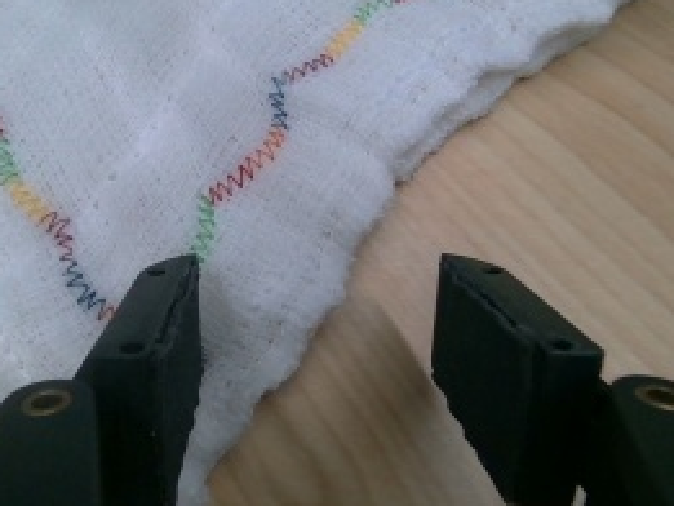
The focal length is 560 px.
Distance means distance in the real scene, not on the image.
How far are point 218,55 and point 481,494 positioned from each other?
0.359 ft

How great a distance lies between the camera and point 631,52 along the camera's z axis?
0.16 m

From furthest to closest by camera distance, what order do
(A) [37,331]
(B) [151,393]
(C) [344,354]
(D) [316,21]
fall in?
1. (D) [316,21]
2. (C) [344,354]
3. (A) [37,331]
4. (B) [151,393]

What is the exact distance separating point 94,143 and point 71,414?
0.07 meters

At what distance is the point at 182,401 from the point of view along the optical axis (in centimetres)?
7.4

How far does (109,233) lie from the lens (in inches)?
3.82

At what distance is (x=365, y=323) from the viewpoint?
117 millimetres

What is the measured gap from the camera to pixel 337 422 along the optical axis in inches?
4.28

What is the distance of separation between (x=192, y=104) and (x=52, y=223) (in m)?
0.04

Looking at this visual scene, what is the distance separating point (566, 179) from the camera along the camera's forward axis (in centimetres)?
14.0

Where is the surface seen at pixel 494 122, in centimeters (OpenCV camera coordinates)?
(3.8, -3.2, 14.2)

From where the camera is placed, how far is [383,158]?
0.414 feet

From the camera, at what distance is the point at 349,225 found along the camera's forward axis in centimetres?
11.9

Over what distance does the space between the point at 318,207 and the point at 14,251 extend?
0.06 meters

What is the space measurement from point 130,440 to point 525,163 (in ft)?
0.36

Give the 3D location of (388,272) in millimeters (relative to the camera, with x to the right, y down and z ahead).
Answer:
(11, 4, 122)

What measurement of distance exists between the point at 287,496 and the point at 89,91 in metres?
0.10

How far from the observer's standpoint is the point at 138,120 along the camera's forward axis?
0.12 m

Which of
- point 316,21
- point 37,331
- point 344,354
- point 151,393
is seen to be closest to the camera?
point 151,393

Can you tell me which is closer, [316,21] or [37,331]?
[37,331]

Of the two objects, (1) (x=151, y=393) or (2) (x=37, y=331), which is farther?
(2) (x=37, y=331)

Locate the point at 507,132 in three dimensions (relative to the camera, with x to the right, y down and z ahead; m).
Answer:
(0.041, -0.029, 0.142)

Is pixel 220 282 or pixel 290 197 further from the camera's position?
pixel 290 197
